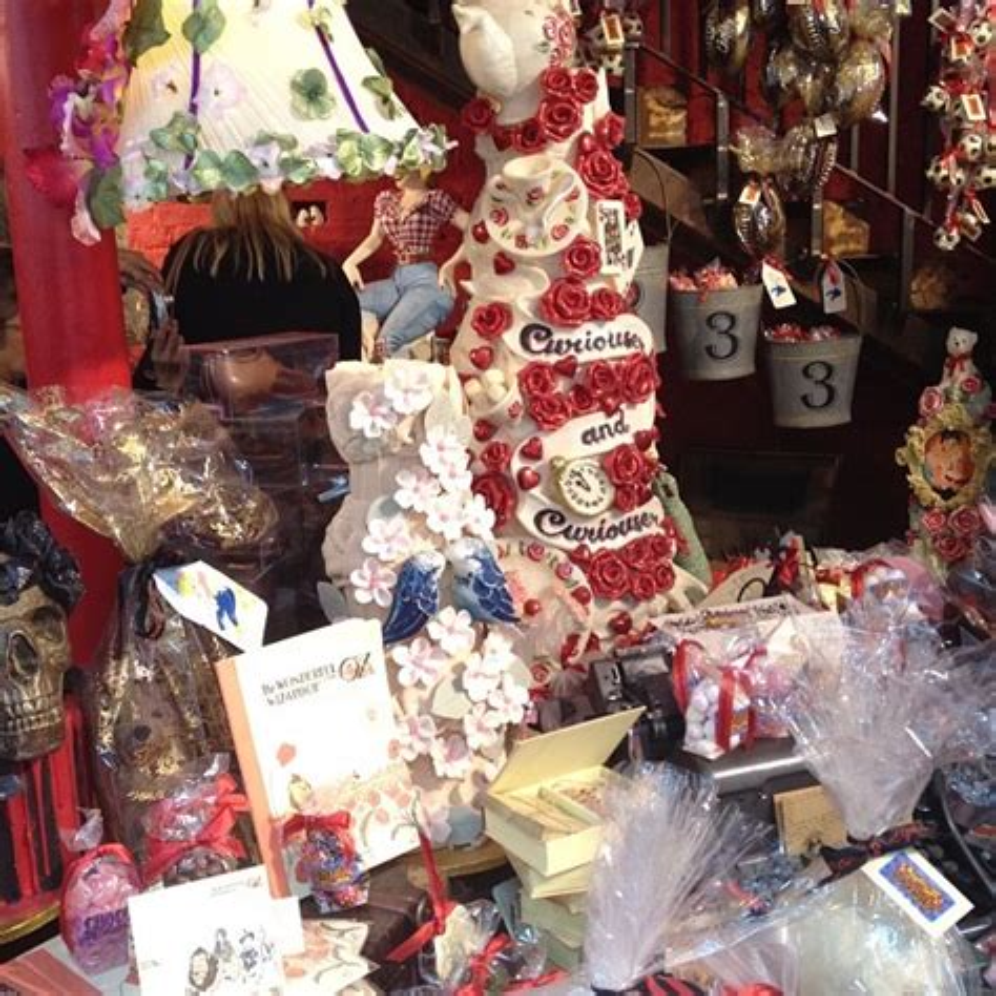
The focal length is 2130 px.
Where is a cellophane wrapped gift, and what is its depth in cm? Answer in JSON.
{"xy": [879, 711], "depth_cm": 175.5}
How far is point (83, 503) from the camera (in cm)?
165.3
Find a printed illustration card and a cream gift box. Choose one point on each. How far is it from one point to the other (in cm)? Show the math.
Printed illustration card: at (320, 742), depth ≈ 165.5 cm
Cream gift box: at (555, 795), depth ≈ 170.8 cm
Difference across the image ≈ 19.1 cm
Depth difference = 170.8 - 165.5 = 5.3 cm
Straight-line distance = √(difference across the image² + depth difference²) = √(19.1² + 5.3²) = 19.8 cm
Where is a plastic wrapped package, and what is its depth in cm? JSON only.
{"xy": [97, 900], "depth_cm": 156.4}
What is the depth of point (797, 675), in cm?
183.1
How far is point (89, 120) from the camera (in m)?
1.575
